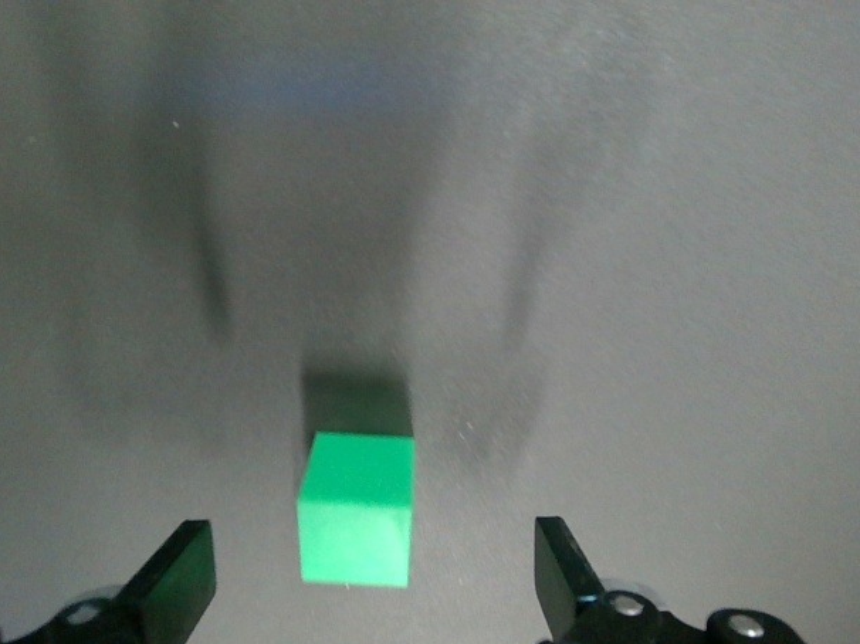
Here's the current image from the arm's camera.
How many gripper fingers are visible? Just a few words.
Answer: Two gripper fingers
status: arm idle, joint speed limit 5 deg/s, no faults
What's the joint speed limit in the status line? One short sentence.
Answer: The joint speed limit is 5 deg/s.
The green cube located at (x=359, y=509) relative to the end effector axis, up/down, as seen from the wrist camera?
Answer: Up 0.5 inches.
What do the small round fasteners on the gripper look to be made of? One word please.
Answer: Metal
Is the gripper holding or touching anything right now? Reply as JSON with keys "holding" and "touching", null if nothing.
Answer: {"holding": null, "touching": null}
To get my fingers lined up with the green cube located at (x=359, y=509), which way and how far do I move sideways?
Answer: Left 0.2 inches.
